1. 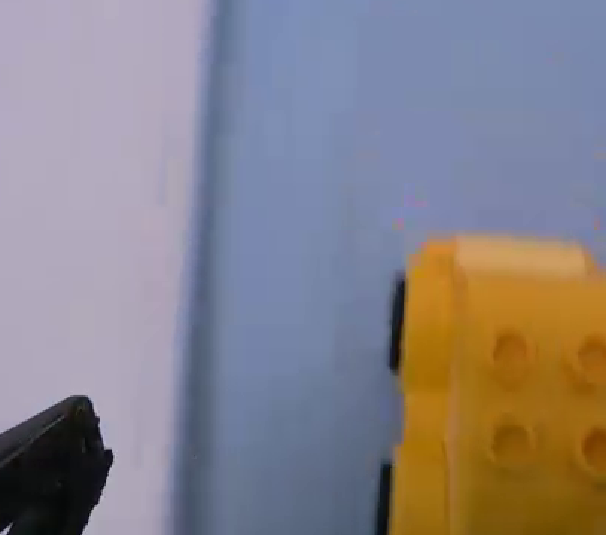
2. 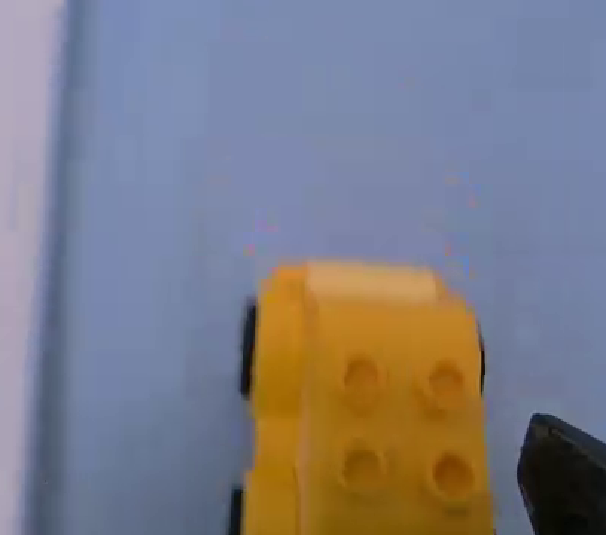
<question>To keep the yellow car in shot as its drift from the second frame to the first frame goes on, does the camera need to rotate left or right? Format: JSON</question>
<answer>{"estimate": "right"}</answer>
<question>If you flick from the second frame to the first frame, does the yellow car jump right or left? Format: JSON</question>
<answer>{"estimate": "right"}</answer>
